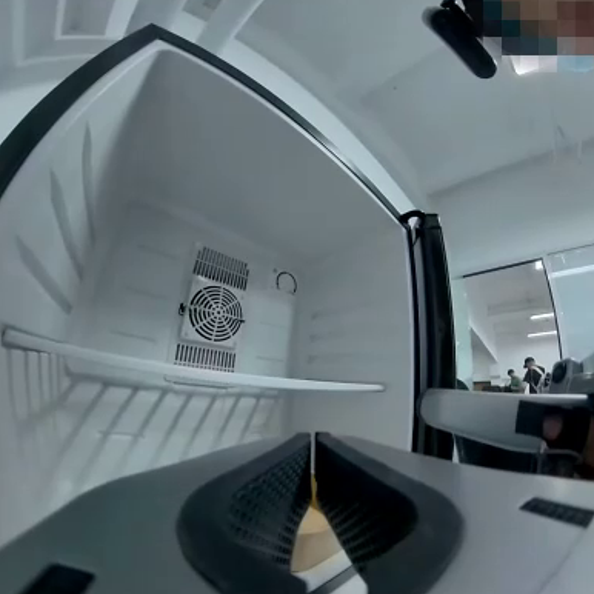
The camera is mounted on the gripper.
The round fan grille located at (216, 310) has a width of 8cm.
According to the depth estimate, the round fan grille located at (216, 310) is 33cm from the camera.
